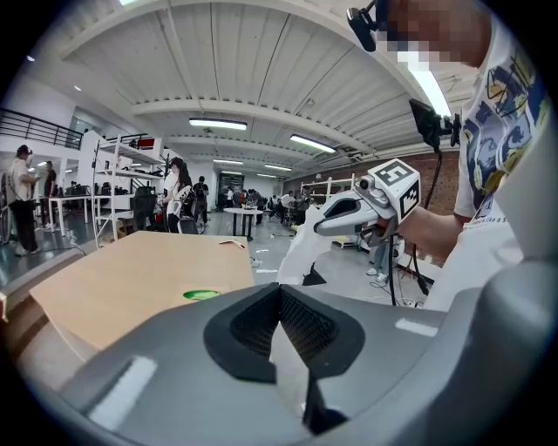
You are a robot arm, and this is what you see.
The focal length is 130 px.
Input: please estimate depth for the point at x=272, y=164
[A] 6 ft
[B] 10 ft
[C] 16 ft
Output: [C] 16 ft
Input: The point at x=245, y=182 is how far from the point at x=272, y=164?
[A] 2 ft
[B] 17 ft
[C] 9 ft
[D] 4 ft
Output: [D] 4 ft
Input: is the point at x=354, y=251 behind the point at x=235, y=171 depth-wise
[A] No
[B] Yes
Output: [A] No
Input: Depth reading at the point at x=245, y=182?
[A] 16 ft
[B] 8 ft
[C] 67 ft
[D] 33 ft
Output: [A] 16 ft
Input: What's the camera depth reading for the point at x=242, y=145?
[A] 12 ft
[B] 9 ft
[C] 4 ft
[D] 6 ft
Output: [A] 12 ft
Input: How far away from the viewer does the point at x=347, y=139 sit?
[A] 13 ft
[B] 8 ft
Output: [B] 8 ft
